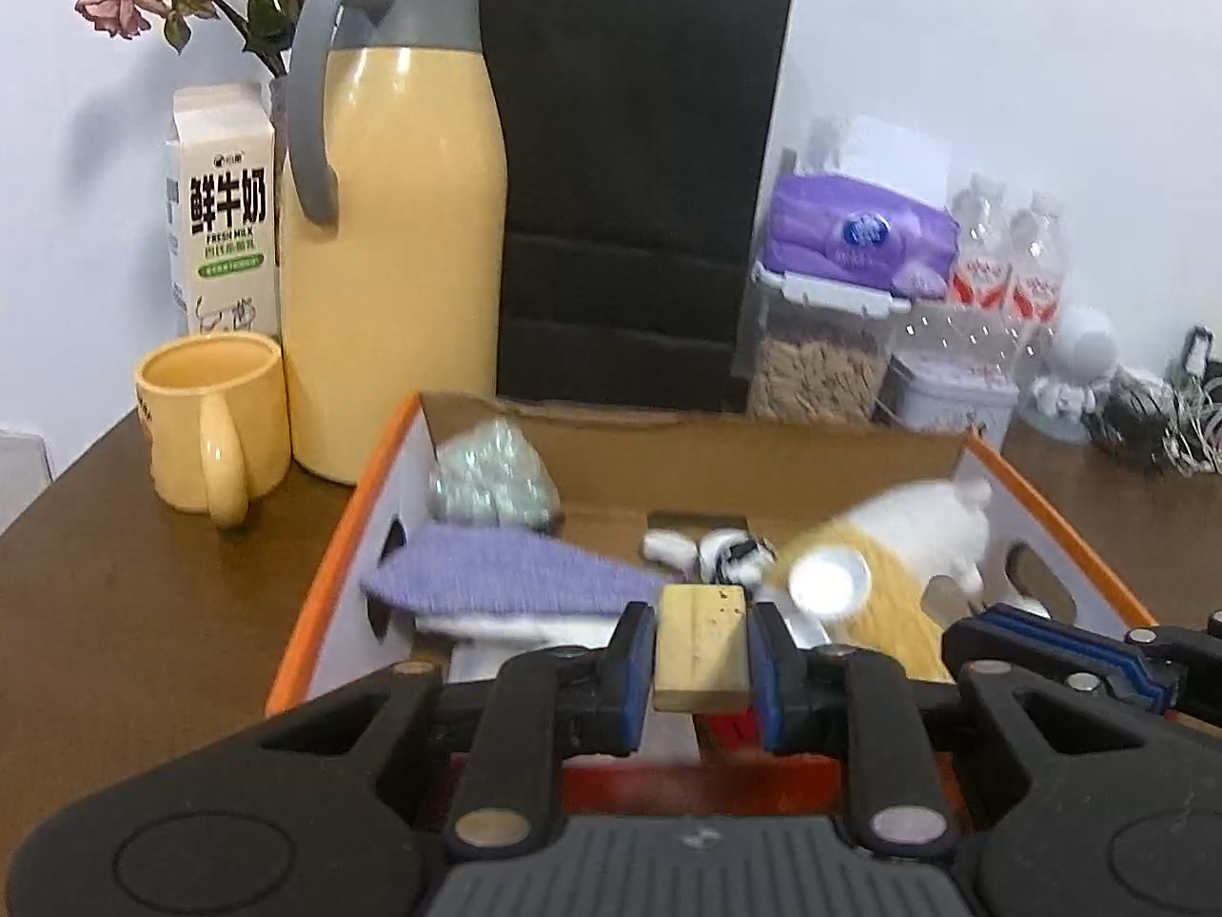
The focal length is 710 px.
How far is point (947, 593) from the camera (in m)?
0.295
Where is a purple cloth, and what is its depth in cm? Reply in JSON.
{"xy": [509, 576], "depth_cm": 27.0}
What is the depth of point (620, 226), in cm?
48.6
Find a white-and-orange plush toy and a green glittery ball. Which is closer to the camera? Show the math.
White-and-orange plush toy: pixel (899, 552), depth ≈ 28.1 cm
Green glittery ball: pixel (490, 476), depth ≈ 32.9 cm
Compare the depths: 28.1 < 32.9
Closer: white-and-orange plush toy
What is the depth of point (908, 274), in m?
0.479
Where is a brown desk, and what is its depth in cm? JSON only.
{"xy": [138, 600], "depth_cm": 26.2}
